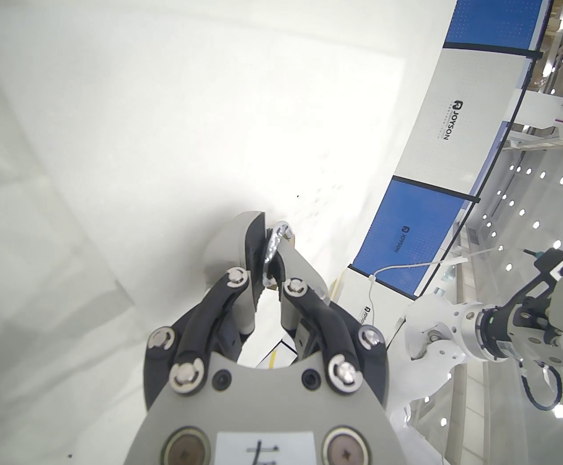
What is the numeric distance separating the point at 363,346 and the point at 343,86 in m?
0.162

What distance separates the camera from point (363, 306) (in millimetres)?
3560

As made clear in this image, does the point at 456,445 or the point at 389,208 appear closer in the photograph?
the point at 389,208

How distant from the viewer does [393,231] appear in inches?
111.97

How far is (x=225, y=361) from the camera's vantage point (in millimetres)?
63

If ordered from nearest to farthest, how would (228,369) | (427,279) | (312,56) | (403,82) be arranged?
(228,369)
(312,56)
(403,82)
(427,279)

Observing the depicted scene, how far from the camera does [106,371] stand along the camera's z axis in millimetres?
94

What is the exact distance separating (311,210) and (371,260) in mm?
3297

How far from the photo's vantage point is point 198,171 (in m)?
0.088

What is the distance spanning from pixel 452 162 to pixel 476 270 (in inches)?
193.55

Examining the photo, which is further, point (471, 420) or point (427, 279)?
point (471, 420)

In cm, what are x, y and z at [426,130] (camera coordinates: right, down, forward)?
(159.9, -112.3, 231.4)

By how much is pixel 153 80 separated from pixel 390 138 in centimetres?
33.1

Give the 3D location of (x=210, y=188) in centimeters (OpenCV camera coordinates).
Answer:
(-3.3, -2.1, 9.7)

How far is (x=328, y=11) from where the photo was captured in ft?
0.344

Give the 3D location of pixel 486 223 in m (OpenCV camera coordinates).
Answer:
(5.410, -0.232, 5.466)

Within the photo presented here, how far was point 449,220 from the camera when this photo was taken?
7.918 ft

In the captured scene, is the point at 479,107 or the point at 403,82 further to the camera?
the point at 479,107

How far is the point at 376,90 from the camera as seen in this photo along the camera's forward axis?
0.195m

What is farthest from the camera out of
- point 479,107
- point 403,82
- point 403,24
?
point 479,107

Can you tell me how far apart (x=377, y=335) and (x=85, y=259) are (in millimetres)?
105

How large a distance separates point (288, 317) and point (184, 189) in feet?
0.233

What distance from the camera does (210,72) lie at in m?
0.074
